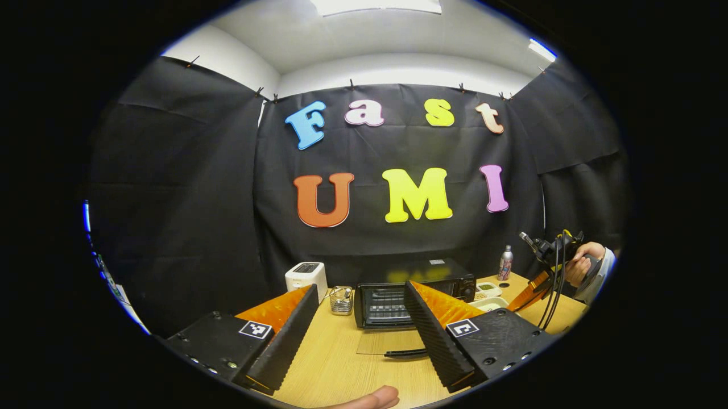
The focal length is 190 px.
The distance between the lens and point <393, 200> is 0.82 meters.
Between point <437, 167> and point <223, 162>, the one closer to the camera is point <223, 162>.
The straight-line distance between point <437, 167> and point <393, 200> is 0.30 meters.
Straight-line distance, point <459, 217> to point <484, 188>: 0.23 meters.
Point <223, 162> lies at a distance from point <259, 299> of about 0.80 meters.
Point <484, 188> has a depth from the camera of 0.76 meters.
